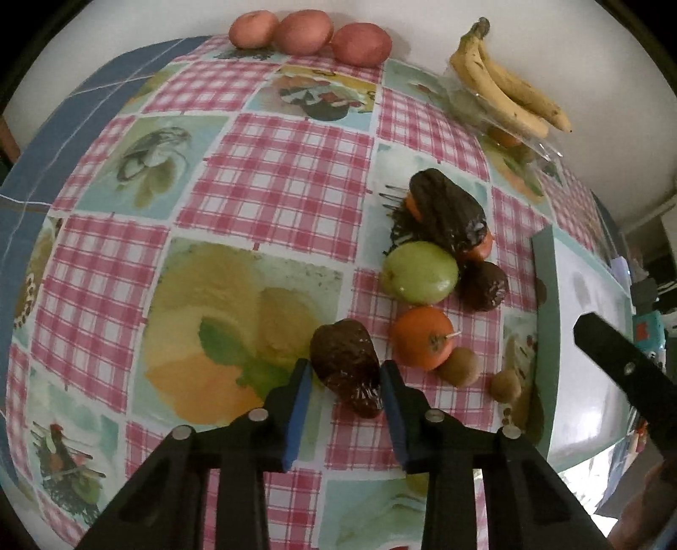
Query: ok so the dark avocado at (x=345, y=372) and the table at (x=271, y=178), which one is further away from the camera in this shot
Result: table
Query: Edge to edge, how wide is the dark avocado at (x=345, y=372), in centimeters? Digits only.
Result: 2.9
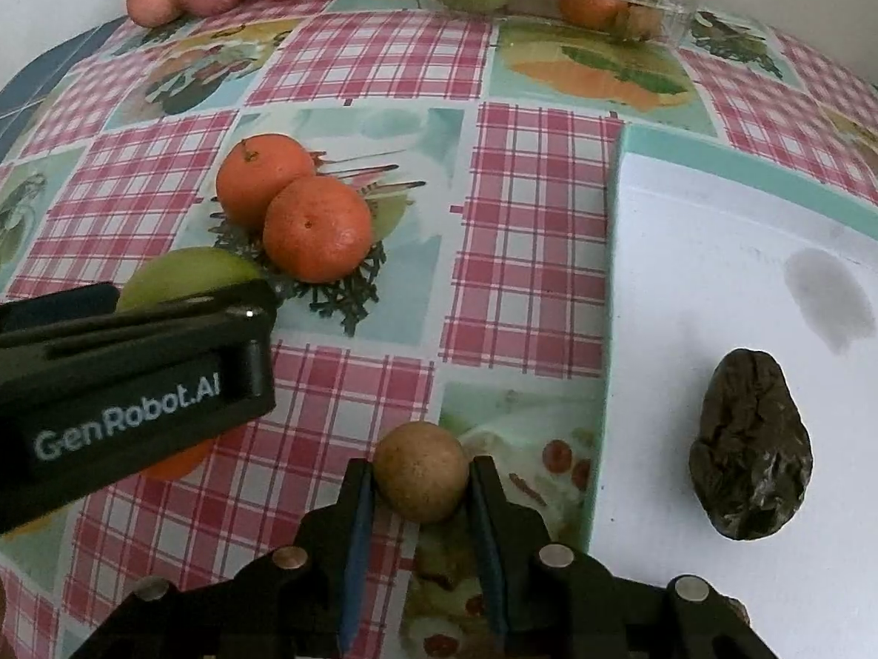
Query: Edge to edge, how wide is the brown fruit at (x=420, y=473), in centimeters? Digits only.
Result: 2.4
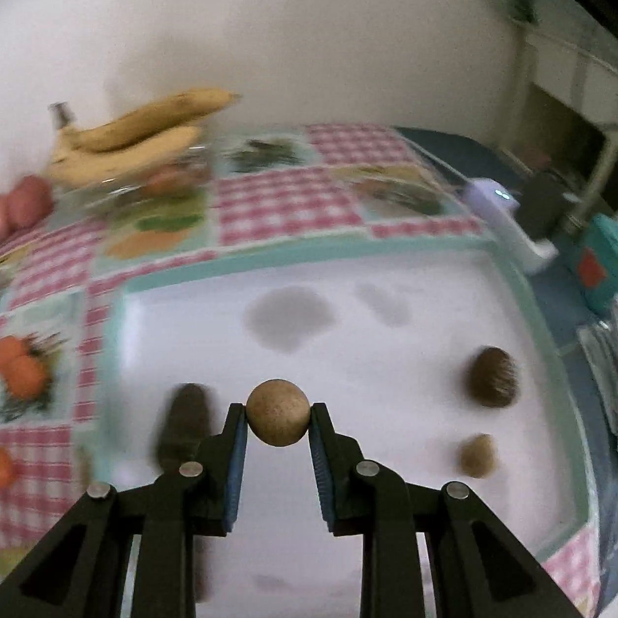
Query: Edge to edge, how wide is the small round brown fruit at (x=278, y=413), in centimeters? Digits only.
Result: 2.4
